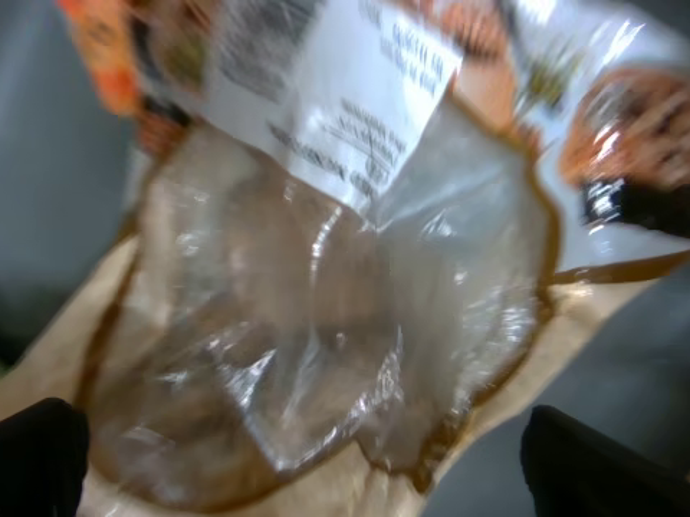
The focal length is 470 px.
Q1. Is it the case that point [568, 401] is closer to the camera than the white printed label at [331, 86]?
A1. no

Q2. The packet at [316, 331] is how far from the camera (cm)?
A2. approx. 13.7 centimetres

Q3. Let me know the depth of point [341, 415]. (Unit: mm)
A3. approx. 139 millimetres

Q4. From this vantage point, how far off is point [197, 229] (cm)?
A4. approx. 13.0 centimetres

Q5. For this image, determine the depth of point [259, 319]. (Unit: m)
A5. approx. 0.135 metres

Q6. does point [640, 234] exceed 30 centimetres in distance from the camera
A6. no

